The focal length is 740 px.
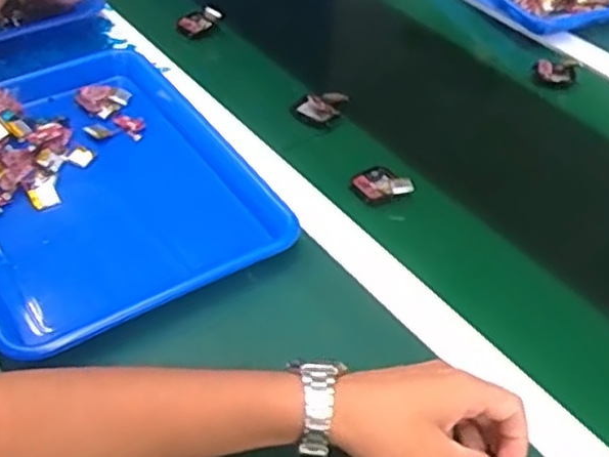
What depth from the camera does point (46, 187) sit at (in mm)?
629

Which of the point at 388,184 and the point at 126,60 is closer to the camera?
the point at 388,184

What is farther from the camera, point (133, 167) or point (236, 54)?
point (236, 54)

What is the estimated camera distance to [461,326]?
1.910 ft

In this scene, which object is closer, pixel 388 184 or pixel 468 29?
pixel 388 184

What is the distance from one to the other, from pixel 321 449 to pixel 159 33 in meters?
1.04

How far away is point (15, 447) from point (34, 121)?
369 millimetres

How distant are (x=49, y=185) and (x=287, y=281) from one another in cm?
22.5

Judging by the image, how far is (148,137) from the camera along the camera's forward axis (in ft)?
2.27

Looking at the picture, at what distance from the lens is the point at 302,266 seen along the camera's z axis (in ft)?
1.94

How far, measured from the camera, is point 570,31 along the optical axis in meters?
0.89

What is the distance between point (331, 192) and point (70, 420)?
334 mm

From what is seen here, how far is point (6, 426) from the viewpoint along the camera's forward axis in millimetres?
403

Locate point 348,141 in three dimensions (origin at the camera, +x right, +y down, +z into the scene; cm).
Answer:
(4.1, -8.2, 70.4)

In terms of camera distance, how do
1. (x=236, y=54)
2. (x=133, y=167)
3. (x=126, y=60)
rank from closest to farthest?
(x=133, y=167) → (x=126, y=60) → (x=236, y=54)

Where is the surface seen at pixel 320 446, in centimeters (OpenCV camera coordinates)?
(0.9, 12.5, 42.7)

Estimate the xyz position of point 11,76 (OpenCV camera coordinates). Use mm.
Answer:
(-294, -153, 734)

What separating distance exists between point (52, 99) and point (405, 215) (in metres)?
0.36

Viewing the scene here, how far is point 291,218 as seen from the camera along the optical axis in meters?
0.59

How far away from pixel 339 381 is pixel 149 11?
1.05m

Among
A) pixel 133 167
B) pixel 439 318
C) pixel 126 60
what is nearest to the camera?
pixel 439 318

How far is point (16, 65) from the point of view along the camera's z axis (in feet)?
2.48

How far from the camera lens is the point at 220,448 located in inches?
17.07
